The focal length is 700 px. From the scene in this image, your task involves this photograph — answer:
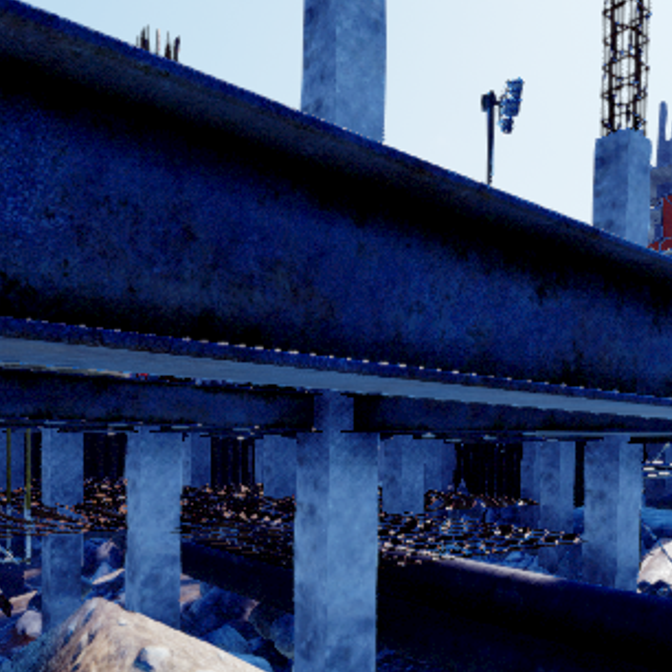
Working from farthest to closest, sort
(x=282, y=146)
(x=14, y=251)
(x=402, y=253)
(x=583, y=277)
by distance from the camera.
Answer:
(x=583, y=277), (x=402, y=253), (x=282, y=146), (x=14, y=251)

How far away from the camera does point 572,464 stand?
16.6 metres

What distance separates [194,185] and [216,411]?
552cm

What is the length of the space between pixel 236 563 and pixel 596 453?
6.87 meters

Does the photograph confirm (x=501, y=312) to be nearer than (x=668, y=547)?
Yes

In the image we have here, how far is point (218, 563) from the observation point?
522 inches

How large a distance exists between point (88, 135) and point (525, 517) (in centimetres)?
2402

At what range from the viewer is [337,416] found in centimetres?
696

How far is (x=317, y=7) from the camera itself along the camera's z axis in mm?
7809

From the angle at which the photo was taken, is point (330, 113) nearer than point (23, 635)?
Yes

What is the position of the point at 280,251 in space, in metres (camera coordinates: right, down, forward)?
(-0.08, -0.13, 1.28)

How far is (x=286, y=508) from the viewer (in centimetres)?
1476

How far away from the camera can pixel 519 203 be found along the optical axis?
141cm

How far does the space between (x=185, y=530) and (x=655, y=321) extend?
384 inches

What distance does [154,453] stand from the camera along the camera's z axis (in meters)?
11.1

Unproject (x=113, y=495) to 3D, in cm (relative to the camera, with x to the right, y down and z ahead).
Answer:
(-531, 402, 1788)

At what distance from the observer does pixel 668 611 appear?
20.0 feet

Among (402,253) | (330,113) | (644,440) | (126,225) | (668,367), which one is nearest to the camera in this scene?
(126,225)

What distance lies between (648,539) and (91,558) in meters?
17.2

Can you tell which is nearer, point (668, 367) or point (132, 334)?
point (132, 334)

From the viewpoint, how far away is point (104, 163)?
3.72ft

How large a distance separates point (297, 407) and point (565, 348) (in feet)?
18.0

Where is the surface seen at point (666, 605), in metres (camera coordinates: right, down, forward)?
(3.26, 2.64, 6.18)
